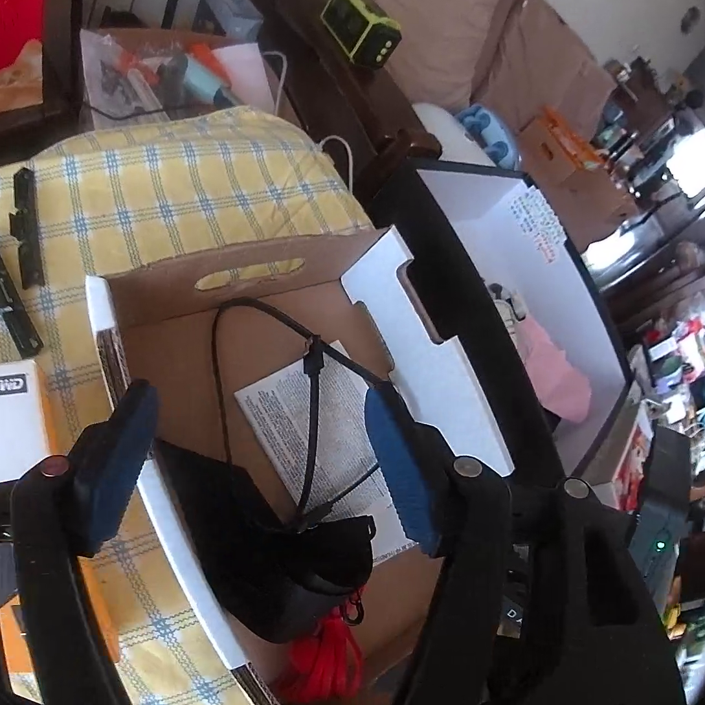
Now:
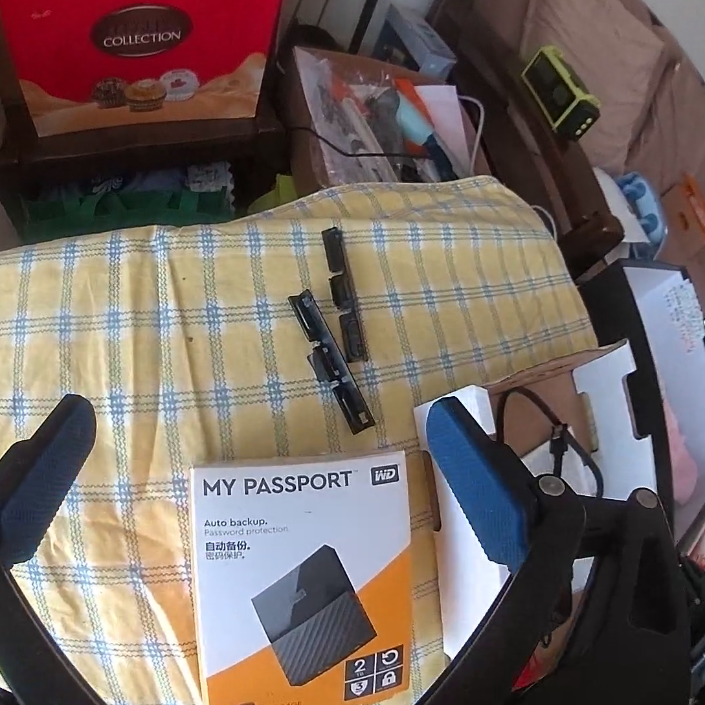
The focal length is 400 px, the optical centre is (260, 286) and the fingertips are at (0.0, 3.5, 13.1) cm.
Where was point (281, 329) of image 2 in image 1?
out of view
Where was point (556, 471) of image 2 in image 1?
[313, 394]
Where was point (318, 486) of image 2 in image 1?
out of view
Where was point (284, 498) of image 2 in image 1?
out of view
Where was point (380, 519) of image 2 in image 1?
[8, 431]
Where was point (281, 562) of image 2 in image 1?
out of view
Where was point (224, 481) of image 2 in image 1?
out of view
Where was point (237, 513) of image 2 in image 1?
out of view
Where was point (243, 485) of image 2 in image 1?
out of view
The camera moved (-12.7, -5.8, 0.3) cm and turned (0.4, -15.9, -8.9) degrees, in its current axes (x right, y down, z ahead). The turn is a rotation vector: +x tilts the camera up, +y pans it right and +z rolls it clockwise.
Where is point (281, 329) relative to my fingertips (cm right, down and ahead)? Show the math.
Match in image 1: out of view, so can't triangulate
Depth by eye ≈ 23.1 cm
Right of the camera = (x - centre x) * depth / focal length = (281 - 260) * 23.1 / 400 = 1.2 cm
Down from the camera = (y - centre y) * depth / focal length = (329 - 286) * 23.1 / 400 = 2.5 cm
From the fingertips = (right, down, depth) - fingertips = (1.2, 2.5, 23.1) - (0.0, 3.5, 13.1) = (1.2, -1.0, 10.0) cm
Between the fingers? no
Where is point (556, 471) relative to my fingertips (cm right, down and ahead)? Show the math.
Match in image 1: (313, 394)
Lens distortion: too large to triangulate
Depth by eye ≈ 20.0 cm
Right of the camera ≈ 20.7 cm
Down from the camera ≈ 13.0 cm
From the fingertips = (right, down, depth) - fingertips = (20.7, 13.0, 20.0) - (0.0, 3.5, 13.1) = (20.7, 9.5, 6.9) cm
Between the fingers? no
